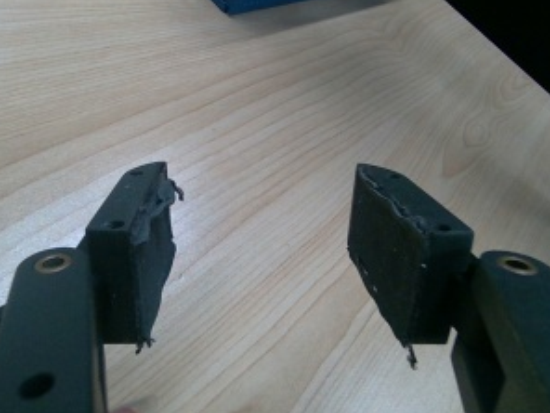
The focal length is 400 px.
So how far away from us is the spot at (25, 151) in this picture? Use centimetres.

15.5

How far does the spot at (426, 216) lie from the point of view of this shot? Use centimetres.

8.4

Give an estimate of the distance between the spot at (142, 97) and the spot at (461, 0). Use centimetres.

53.1

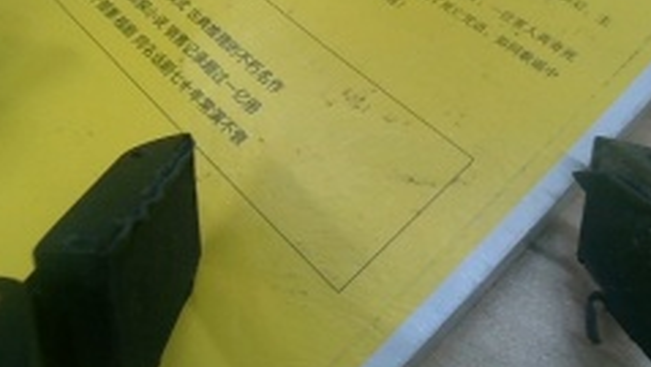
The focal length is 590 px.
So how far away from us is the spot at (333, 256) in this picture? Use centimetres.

10.1

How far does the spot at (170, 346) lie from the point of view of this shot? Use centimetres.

8.9

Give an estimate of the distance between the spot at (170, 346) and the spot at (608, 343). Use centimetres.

7.2

